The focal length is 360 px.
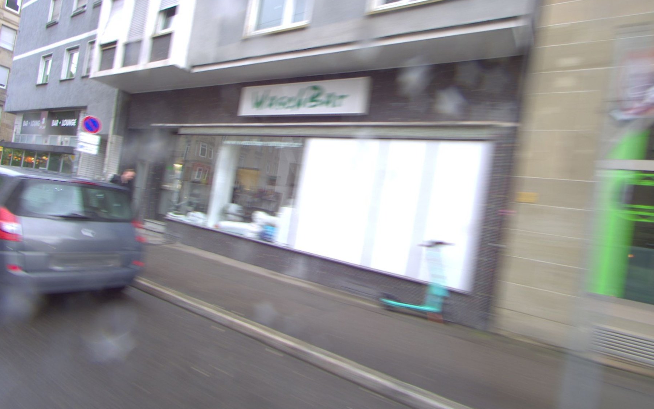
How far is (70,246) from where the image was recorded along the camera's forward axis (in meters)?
4.00

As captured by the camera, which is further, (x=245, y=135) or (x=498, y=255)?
(x=245, y=135)

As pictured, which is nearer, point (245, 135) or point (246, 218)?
point (245, 135)

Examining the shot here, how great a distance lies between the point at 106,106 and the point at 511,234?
13679mm

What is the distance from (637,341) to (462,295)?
2.12 m

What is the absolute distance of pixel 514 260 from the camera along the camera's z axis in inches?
210

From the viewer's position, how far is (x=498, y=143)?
563 cm

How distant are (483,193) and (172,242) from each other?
8.02m

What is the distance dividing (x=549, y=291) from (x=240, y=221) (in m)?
7.34

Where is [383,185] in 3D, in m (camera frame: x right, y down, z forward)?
(1.04, -0.34, 6.63)

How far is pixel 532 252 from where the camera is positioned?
5220 mm

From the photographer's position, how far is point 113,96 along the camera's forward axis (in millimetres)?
12756

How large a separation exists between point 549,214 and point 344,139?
148 inches

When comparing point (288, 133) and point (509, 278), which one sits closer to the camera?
point (509, 278)

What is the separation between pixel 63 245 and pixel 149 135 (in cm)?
958

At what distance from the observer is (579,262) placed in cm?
490

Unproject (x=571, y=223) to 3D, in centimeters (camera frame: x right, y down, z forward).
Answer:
(339, 26, 501)

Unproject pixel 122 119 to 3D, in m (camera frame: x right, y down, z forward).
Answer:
(-7.11, -2.83, 12.50)

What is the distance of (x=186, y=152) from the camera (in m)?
10.9

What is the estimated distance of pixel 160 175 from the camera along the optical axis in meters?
11.5

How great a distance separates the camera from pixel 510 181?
562 cm

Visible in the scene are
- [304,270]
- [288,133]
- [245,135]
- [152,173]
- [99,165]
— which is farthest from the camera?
[99,165]

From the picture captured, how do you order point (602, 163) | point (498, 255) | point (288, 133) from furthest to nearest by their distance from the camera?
point (288, 133)
point (498, 255)
point (602, 163)
